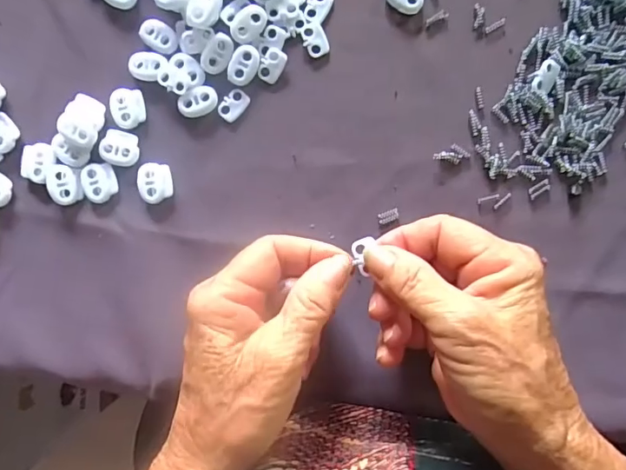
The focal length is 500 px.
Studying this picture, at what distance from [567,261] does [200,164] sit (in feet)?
0.70

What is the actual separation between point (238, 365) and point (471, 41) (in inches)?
8.30

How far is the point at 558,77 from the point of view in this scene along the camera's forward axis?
0.868 ft

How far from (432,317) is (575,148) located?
0.14m

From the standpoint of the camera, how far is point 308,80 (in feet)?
0.92

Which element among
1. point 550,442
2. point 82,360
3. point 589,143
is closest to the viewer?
point 550,442

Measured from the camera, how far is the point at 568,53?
26.4cm

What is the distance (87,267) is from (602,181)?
0.968ft

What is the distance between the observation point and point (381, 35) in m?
0.28

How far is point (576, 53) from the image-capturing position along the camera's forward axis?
0.863ft

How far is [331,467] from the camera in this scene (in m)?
0.25

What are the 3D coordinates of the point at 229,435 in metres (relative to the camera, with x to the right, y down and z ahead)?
(-0.034, 0.083, 0.209)

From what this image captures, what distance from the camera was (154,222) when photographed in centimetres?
28.9

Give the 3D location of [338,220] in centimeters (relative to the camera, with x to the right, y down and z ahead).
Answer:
(1.4, -0.9, 28.1)

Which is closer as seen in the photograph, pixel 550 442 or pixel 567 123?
pixel 550 442

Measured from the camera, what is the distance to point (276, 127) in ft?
0.92

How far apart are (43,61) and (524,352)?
29.8 cm

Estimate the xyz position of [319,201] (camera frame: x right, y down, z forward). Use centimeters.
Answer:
(0.4, -1.9, 28.2)

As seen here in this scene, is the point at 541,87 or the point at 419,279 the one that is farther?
the point at 541,87

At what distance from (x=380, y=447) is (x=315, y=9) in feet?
0.78

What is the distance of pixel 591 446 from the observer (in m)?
0.20

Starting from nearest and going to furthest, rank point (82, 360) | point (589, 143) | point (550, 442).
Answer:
point (550, 442) < point (589, 143) < point (82, 360)

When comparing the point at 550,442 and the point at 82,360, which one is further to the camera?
the point at 82,360
